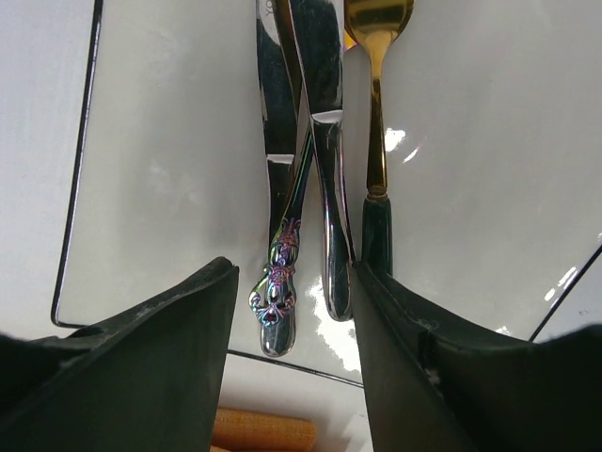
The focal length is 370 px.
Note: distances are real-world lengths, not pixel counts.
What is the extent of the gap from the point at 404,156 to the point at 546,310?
0.391 feet

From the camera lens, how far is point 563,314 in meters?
0.193

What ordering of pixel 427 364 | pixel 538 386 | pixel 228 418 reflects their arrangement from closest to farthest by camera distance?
pixel 538 386
pixel 427 364
pixel 228 418

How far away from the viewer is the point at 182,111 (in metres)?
0.145

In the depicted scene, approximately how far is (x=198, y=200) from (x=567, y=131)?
0.157 metres

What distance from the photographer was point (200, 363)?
0.315 ft

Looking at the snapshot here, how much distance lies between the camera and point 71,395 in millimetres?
47

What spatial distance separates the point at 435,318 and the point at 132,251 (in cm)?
13.8

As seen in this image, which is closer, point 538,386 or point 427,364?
point 538,386

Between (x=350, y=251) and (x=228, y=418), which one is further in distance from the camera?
(x=228, y=418)

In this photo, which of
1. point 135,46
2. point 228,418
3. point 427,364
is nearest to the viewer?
point 427,364

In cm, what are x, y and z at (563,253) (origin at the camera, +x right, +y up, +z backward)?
(12.8, -1.5, -17.6)

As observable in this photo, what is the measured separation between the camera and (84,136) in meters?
0.148

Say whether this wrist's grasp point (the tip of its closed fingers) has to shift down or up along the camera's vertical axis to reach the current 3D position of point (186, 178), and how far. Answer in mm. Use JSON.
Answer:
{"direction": "up", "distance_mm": 38}

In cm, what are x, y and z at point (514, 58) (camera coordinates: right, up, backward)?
(8.1, 6.2, -13.8)

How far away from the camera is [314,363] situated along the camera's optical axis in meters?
0.203

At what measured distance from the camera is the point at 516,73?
140 mm

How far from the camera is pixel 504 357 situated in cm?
4.1

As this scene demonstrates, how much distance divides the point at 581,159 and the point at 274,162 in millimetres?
131

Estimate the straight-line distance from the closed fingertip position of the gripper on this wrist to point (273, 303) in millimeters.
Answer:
21

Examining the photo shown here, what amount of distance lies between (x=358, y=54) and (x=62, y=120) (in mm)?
118

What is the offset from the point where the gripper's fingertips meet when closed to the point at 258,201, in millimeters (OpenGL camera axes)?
(-15, 28, -11)

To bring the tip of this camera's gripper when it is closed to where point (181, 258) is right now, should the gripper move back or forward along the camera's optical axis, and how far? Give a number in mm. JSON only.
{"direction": "forward", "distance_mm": 23}

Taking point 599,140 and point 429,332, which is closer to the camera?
point 429,332

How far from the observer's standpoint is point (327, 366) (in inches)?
8.08

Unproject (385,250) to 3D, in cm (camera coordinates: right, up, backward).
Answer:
(3.5, -1.1, -14.9)

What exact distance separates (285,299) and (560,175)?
5.13 inches
